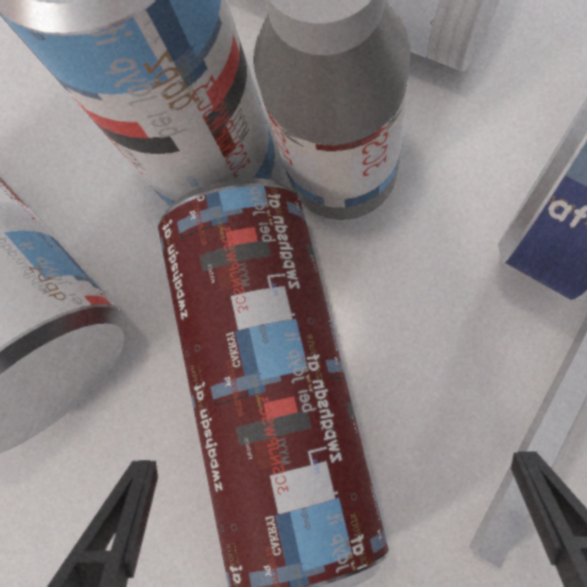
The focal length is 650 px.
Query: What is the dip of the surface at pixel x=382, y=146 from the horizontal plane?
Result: around 90 degrees
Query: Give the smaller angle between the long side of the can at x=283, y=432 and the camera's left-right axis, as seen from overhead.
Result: around 77 degrees
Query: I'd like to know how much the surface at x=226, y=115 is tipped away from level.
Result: around 90 degrees
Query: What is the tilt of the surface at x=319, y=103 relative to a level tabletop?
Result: around 67 degrees
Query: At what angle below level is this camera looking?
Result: around 76 degrees
